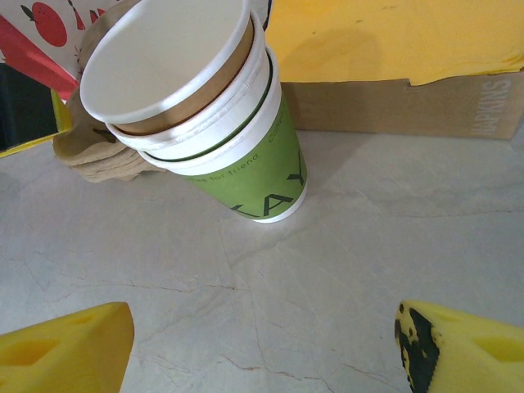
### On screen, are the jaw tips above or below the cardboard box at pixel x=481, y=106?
Below.

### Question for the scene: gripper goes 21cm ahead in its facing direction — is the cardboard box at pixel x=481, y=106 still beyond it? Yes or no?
No.

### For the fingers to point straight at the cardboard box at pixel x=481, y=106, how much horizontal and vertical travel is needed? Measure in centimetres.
Right 12.7cm, then up 3.8cm.

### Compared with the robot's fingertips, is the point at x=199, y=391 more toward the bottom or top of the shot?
Bottom.

